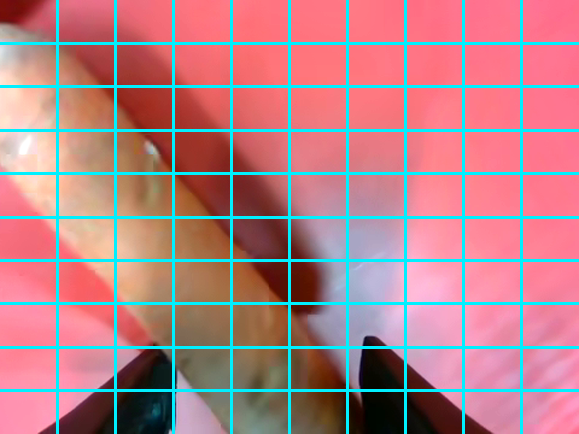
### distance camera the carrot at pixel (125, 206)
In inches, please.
approx. 2.5 in

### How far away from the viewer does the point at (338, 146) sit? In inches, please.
approx. 3.4 in

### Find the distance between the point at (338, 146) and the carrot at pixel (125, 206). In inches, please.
approx. 1.8 in

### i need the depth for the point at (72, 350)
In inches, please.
approx. 3.4 in

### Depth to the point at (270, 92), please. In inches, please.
approx. 3.0 in

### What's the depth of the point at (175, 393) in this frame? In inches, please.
approx. 3.8 in

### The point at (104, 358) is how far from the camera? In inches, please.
approx. 3.6 in

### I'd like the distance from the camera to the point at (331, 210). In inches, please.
approx. 3.7 in

